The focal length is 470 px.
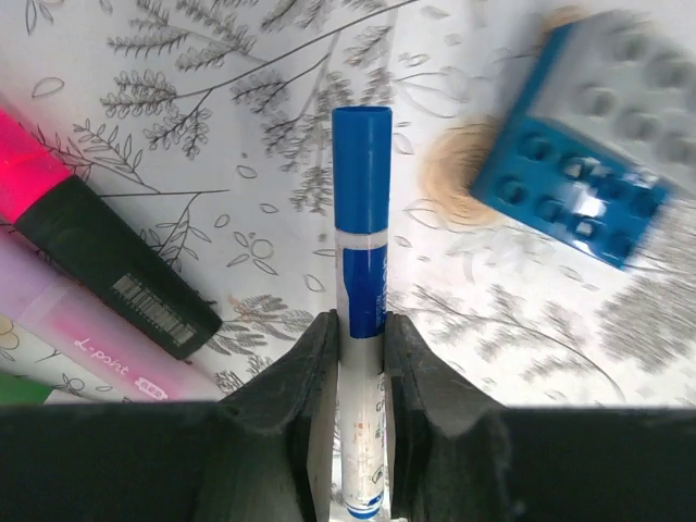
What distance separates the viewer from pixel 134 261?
16.8cm

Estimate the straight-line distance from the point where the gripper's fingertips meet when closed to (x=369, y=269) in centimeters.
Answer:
2.9

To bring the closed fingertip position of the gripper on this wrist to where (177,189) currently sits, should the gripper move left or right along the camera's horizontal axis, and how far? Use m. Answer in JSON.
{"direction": "left", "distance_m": 0.068}

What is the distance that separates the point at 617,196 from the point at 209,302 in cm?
15.5

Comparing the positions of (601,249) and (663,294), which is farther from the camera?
(663,294)

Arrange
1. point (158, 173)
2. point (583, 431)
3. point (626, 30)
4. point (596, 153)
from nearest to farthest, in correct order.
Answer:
point (583, 431), point (626, 30), point (596, 153), point (158, 173)

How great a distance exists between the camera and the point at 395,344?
0.112 metres

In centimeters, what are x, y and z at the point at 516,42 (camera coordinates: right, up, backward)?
(5.9, 7.6, -15.9)

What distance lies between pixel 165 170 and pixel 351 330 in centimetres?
9.1

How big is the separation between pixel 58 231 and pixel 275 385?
0.376 feet

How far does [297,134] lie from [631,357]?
0.173 m

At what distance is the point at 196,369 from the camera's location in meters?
0.195

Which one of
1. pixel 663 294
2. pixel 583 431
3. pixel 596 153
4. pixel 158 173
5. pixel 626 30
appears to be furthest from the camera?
pixel 663 294

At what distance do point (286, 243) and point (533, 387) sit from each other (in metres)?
0.127

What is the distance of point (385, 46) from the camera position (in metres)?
0.159

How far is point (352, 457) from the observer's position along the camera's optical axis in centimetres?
15.9

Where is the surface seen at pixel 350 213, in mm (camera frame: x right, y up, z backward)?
(1, 12, -120)

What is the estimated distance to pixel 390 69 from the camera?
0.161 meters

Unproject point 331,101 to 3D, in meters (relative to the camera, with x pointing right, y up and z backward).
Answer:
(-0.006, 0.056, -0.164)

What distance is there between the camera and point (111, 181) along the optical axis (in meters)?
0.171

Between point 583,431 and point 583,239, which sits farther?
point 583,239

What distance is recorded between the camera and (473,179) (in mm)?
174

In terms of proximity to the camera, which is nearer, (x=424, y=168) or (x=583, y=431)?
(x=583, y=431)

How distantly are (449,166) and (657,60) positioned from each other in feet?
0.233

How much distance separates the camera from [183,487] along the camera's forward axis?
0.032m

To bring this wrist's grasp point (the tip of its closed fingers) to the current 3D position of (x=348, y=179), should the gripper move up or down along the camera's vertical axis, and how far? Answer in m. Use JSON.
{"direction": "up", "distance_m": 0.040}

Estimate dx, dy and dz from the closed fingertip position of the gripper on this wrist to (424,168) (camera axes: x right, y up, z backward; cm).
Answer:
(2.2, 5.5, -2.3)
